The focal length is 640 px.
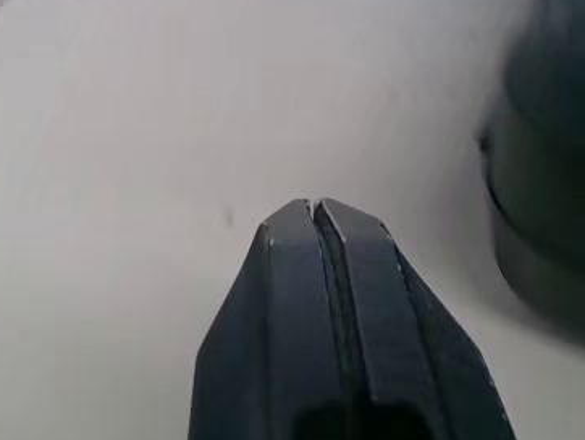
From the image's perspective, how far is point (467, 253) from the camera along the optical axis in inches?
5.69

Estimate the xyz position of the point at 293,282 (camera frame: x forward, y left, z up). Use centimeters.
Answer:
(7.0, 0.0, -0.7)

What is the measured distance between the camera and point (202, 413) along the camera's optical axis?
65 millimetres

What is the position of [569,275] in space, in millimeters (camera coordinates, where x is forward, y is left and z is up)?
(123, -52, -10)

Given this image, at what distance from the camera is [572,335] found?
0.13 metres

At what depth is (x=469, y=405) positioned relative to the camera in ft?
0.21

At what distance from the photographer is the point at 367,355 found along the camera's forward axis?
0.06 meters

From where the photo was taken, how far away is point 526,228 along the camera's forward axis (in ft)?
0.42

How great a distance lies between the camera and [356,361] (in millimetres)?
63

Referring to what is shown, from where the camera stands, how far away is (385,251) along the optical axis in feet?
0.25

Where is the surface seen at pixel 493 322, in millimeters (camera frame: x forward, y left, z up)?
(135, -41, -21)

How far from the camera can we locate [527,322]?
0.13 metres
